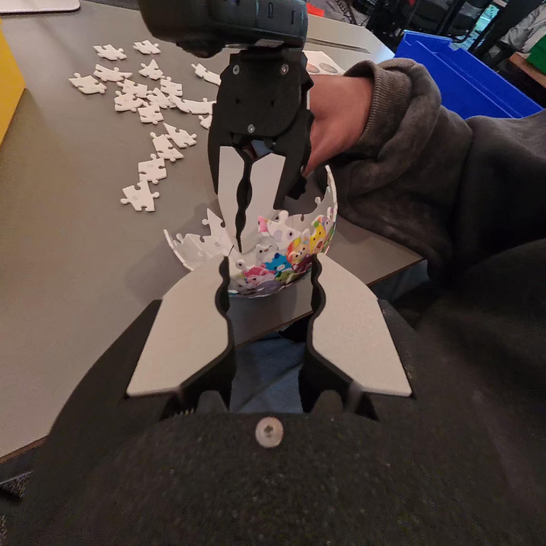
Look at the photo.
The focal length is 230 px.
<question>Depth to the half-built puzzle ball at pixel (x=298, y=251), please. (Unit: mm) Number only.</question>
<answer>136</answer>
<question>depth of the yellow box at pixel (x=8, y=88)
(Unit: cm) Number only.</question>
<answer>22.1</answer>
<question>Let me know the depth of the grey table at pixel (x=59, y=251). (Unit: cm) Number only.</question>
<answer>18.5</answer>
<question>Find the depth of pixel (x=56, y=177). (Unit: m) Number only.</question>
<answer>0.213</answer>
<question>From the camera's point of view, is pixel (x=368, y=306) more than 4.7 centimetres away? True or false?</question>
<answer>True.</answer>
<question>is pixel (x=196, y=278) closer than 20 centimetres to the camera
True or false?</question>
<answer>True.</answer>
